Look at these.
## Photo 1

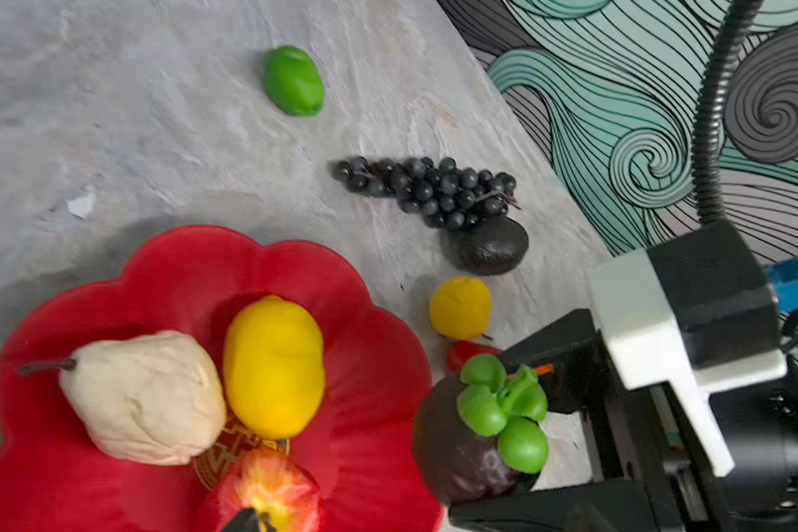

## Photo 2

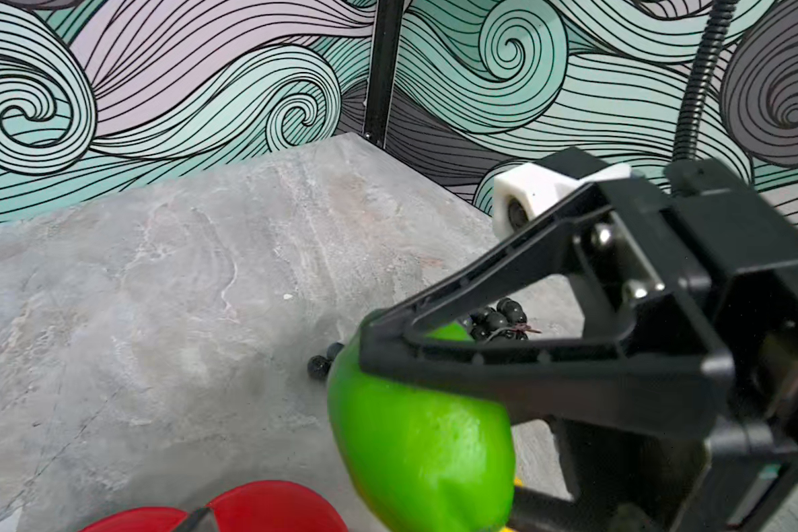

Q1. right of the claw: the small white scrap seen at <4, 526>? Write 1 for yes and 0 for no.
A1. 0

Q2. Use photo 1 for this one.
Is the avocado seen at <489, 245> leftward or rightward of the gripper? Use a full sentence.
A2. The lateral correction needed for the avocado seen at <489, 245> is to the right.

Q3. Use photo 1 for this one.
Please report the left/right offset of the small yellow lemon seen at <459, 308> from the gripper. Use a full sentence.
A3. The lateral shift required before the jaws line up with the small yellow lemon seen at <459, 308> is 4.3 centimetres to the right.

